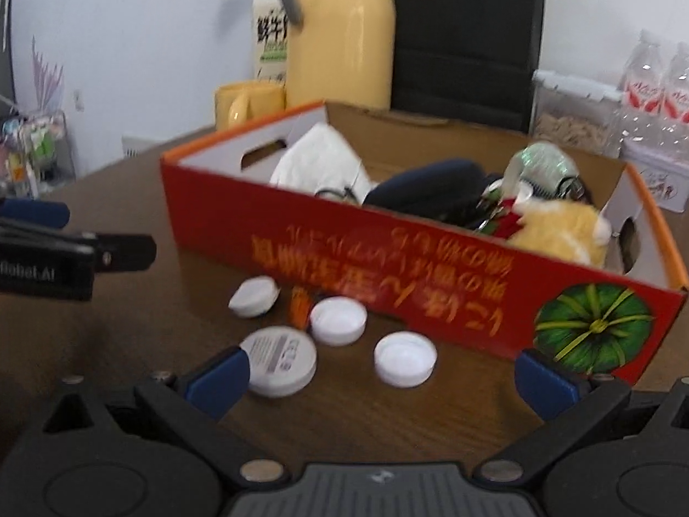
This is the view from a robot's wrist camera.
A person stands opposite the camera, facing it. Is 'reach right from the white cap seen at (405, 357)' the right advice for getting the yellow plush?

No.

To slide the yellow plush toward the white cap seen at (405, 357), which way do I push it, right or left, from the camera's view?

Left.

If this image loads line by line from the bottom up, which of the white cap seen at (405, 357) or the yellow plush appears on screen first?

The white cap.

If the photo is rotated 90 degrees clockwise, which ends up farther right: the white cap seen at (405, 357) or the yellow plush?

The yellow plush.

